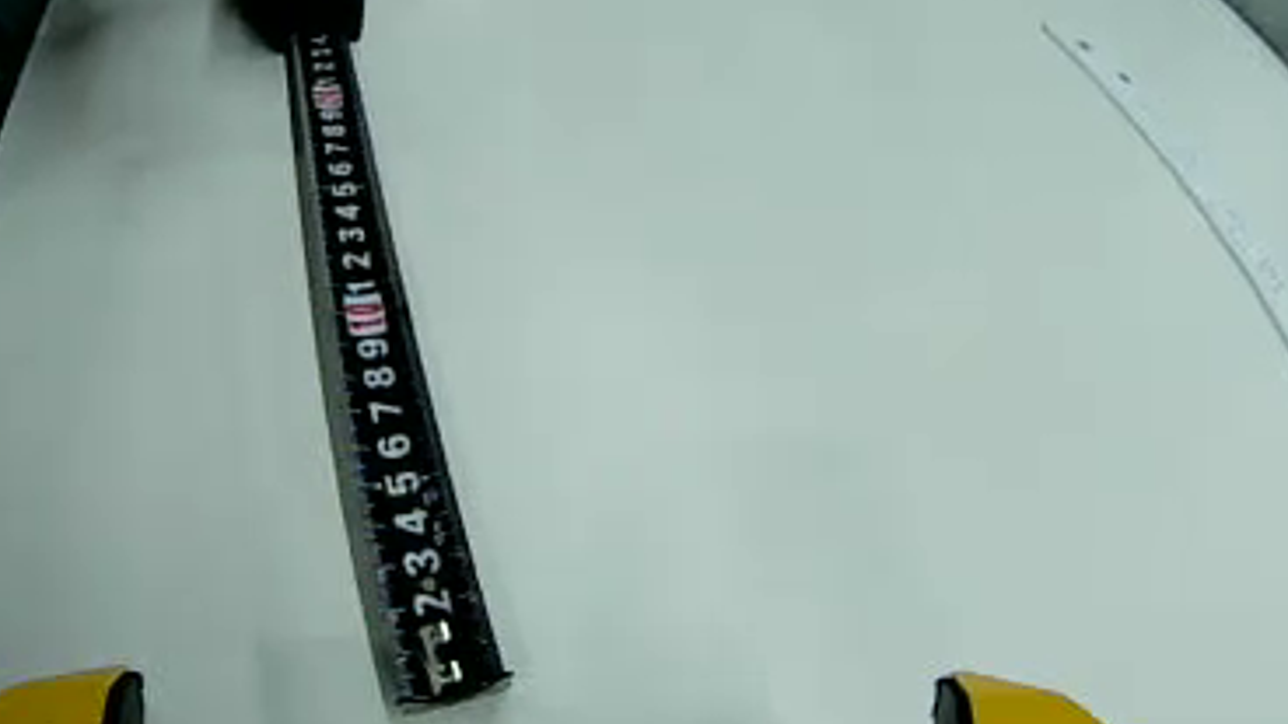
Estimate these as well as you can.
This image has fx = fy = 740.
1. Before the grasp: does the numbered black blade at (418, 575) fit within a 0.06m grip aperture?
yes
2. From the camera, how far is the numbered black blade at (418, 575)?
I'd say 6.3in.
